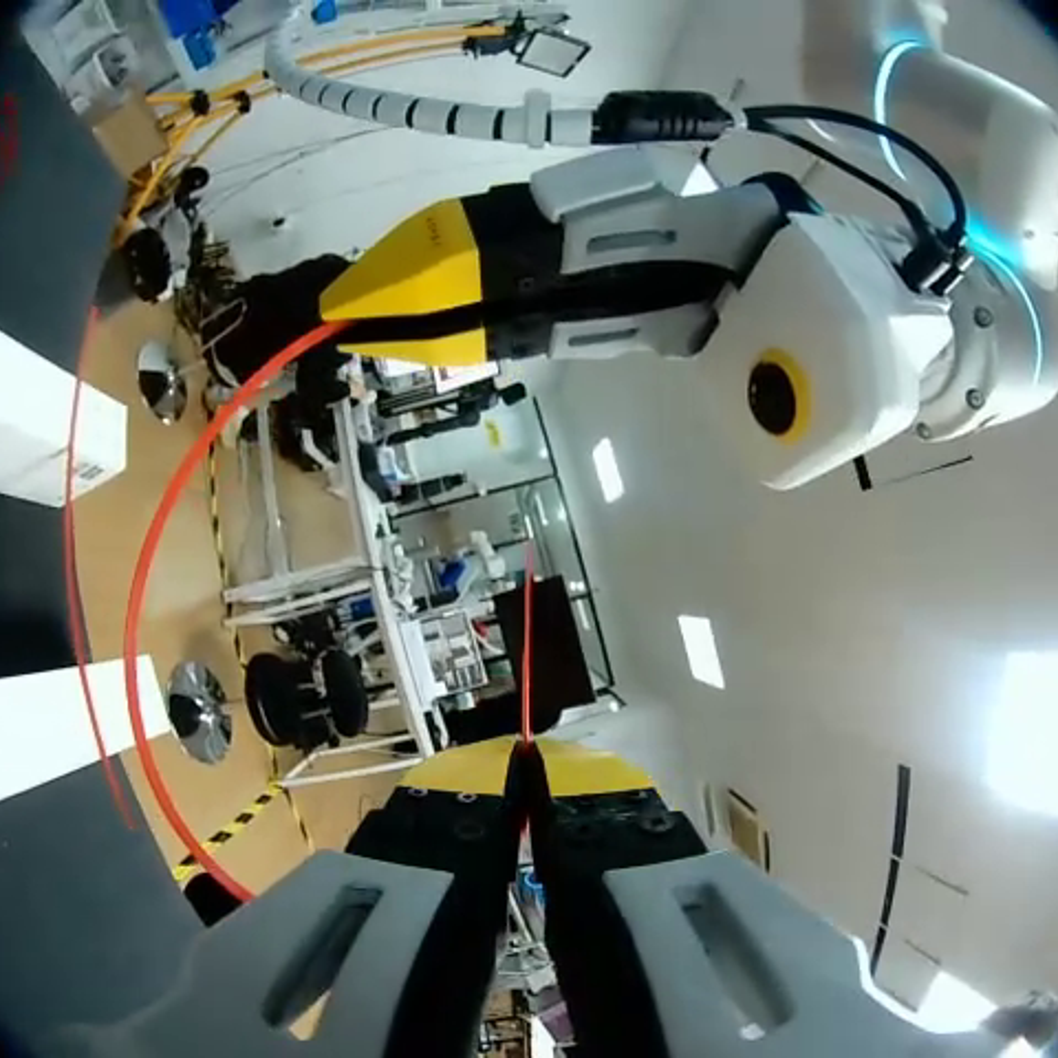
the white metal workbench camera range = 190.5 centimetres
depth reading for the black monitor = 206.0 centimetres
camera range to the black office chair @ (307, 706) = 148.5 centimetres
